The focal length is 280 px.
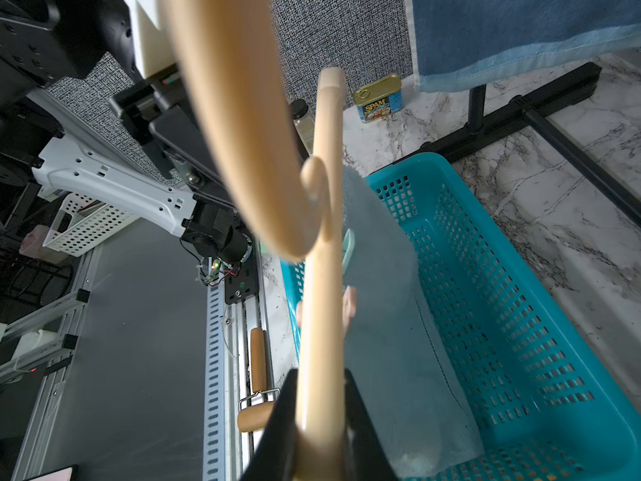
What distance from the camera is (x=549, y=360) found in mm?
274

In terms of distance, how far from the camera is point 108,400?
0.55 metres

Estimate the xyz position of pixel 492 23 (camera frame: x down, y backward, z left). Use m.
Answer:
(-0.186, -0.247, -0.158)

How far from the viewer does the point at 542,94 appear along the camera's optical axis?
0.44 m

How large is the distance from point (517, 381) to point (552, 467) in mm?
92

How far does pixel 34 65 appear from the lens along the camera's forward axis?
0.20m

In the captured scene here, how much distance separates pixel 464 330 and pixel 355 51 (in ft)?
1.94

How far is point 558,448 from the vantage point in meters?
0.26

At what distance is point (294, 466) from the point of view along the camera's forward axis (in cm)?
6.6

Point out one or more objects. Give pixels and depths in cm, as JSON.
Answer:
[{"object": "Spam can", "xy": [378, 98], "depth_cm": 56.9}]

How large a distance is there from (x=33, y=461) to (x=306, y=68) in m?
0.94

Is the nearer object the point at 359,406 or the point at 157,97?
the point at 359,406

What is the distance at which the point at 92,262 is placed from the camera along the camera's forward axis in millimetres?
781

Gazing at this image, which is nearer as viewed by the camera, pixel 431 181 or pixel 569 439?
pixel 569 439

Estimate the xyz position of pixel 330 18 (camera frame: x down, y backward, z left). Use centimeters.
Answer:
(-43.8, -56.9, -2.1)

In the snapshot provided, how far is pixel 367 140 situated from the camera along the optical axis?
1.940 ft

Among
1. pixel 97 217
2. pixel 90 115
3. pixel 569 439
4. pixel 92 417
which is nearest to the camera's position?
pixel 569 439

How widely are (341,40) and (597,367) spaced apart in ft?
2.17
